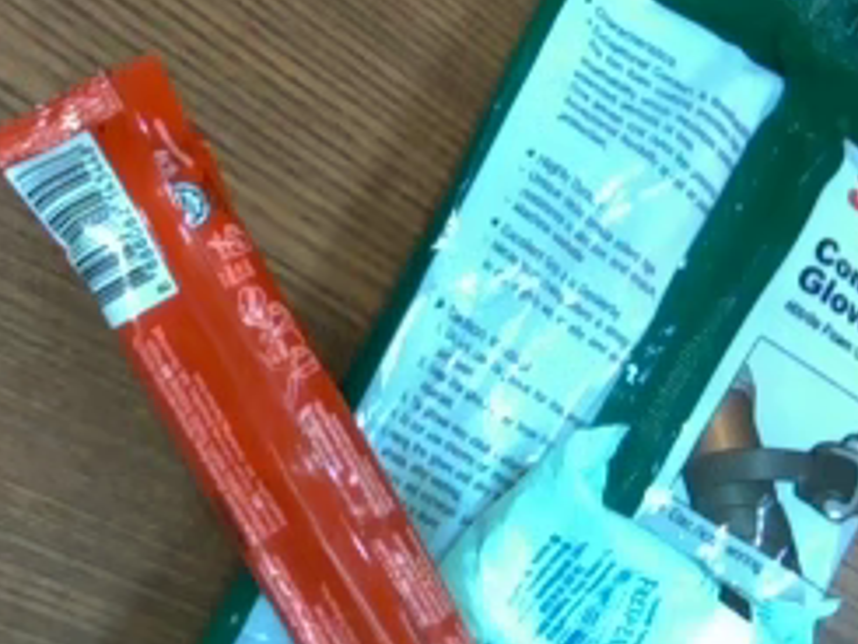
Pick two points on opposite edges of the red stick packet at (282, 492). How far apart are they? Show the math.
Real size ≈ 2.7 cm
Opposite edges: (231, 523), (366, 443)
Size in pixels = √((366 - 231)² + (523 - 443)²) = 157 px
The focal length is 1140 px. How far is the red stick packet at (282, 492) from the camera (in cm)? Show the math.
Depth = focal length · real size / size in pixels = 1140 · 2.7 / 157 = 19.6 cm
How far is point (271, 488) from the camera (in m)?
0.19
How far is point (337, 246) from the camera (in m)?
0.22
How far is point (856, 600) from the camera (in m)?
0.28
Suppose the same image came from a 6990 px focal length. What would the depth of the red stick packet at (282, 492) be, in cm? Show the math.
Depth = focal length · real size / size in pixels = 6990 · 2.7 / 157 = 120.2 cm
